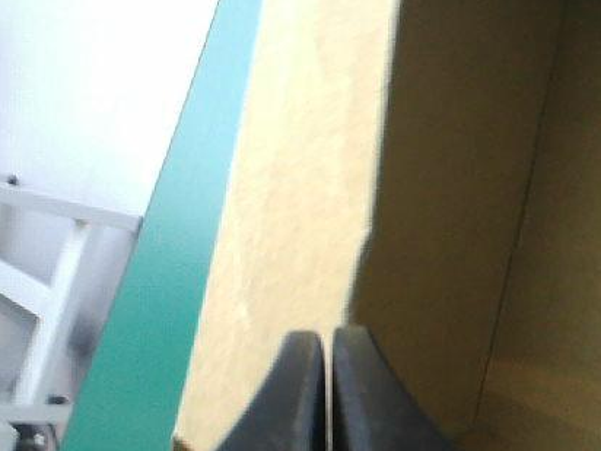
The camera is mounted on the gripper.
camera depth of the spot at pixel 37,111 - 2.8m
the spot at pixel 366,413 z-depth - 0.1m
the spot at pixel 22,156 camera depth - 2.8m
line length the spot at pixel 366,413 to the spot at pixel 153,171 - 2.1m
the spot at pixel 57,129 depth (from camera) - 2.6m
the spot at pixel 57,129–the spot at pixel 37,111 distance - 0.2m
